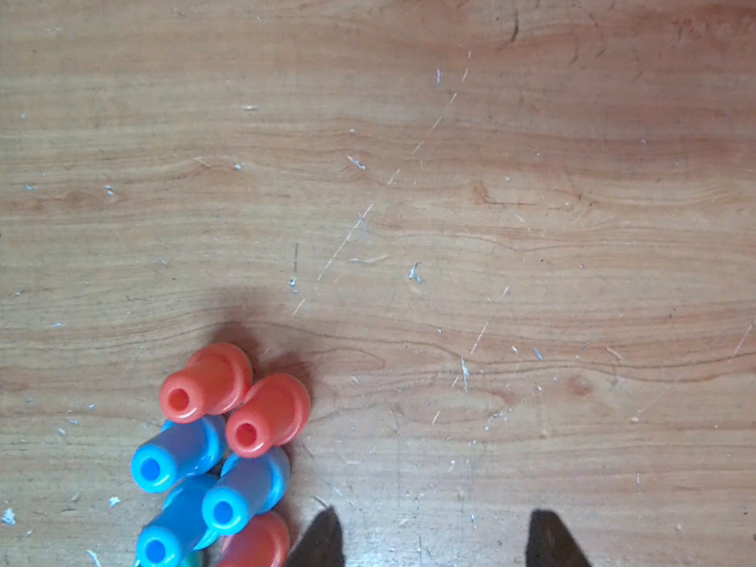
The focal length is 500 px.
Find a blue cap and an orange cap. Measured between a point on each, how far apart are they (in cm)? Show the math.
Blue cap: at (252, 484), depth ≈ 18.6 cm
Orange cap: at (207, 388), depth ≈ 18.3 cm
Difference in the image plane ≈ 3.7 cm
Depth difference = 18.6 - 18.3 = 0.3 cm
Straight-line distance = √(difference in the image plane² + depth difference²) = √(3.7² + 0.3²) = 3.7 cm
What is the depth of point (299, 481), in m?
0.213
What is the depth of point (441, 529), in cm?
20.9
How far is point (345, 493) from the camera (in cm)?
21.2
